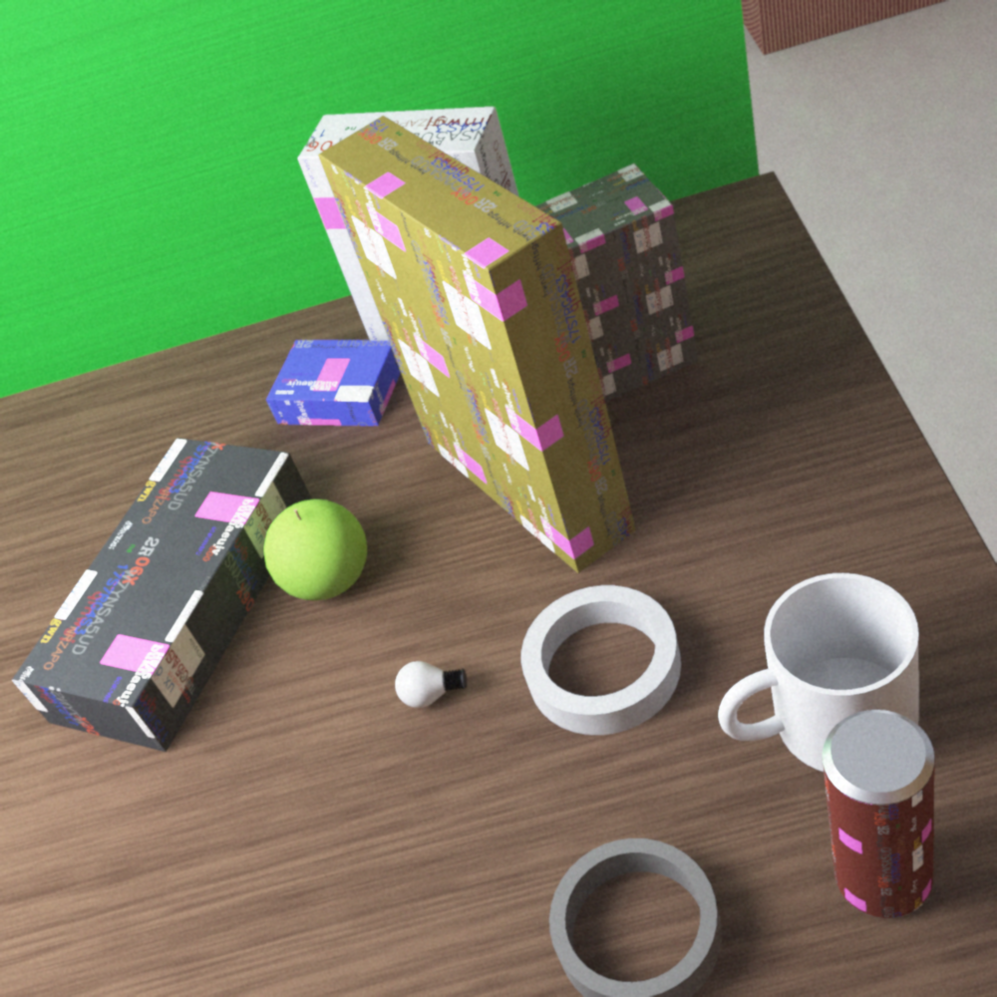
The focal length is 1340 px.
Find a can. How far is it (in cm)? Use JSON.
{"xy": [880, 812], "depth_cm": 64.9}
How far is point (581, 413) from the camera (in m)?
0.864
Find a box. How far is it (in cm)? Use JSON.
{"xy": [486, 334], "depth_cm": 81.8}
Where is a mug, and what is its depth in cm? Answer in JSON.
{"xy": [830, 654], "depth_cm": 84.8}
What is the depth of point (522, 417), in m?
0.851
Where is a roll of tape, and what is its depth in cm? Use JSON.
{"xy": [617, 864], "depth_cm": 78.2}
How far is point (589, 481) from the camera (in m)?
0.904
